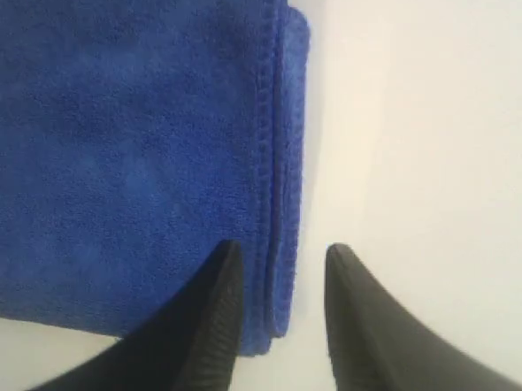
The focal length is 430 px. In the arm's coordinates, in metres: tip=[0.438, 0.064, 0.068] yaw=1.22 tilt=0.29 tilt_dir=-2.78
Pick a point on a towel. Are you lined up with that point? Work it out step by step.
Towel: pixel (134, 143)
Spot straight below the gripper: (307, 217)
Offset right in the picture ~ -0.069 m
Offset up in the picture ~ 0.029 m
Picture right, in the arm's axes = (cos(yaw), sin(yaw)) = (cos(1.22), sin(1.22)) = (0.344, 0.939)
Picture up, in the arm's axes = (-sin(yaw), cos(yaw)) = (-0.939, 0.344)
Move = offset right * picture right + offset up * picture up = -0.069 * (0.344, 0.939) + 0.029 * (-0.939, 0.344) = (-0.051, -0.055) m
Goal = tip + move = (0.438, 0.064) + (-0.051, -0.055) = (0.387, 0.009) m
Distance to move = sqrt((-0.051)**2 + (-0.055)**2) = 0.075 m
Lined up (within 0.02 m)? 0.075 >= 0.02, so no
